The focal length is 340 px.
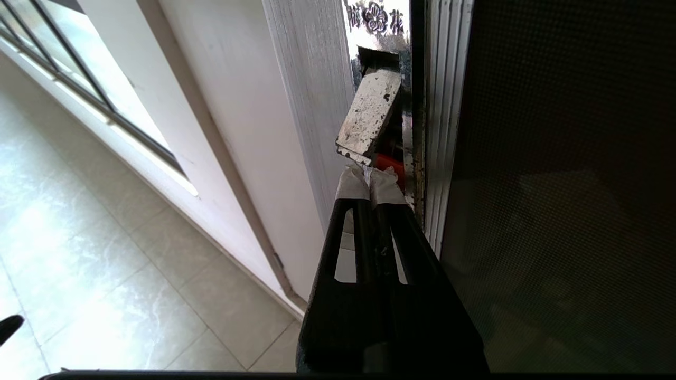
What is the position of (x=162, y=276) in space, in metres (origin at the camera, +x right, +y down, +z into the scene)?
(-0.949, 0.465, 1.815)

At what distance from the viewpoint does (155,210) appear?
2163 mm

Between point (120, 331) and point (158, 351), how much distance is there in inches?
10.81

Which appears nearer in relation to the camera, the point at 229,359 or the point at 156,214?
the point at 229,359

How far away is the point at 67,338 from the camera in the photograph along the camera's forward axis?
1703 millimetres

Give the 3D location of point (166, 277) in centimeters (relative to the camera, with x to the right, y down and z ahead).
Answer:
(-93.0, 47.0, 181.2)

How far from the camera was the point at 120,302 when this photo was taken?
1767 millimetres

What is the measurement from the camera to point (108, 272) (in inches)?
75.53

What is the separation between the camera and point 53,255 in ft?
6.881

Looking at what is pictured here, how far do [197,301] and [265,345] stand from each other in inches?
17.69

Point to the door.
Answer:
(554, 159)

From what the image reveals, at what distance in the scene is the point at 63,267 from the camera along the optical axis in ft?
6.609

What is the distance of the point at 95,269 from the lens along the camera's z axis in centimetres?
194.7

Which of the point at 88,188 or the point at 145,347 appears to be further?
the point at 88,188

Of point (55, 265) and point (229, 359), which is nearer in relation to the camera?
point (229, 359)

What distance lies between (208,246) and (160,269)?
288 millimetres

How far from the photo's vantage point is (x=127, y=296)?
1.776m

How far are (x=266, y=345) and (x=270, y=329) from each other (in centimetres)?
6.8
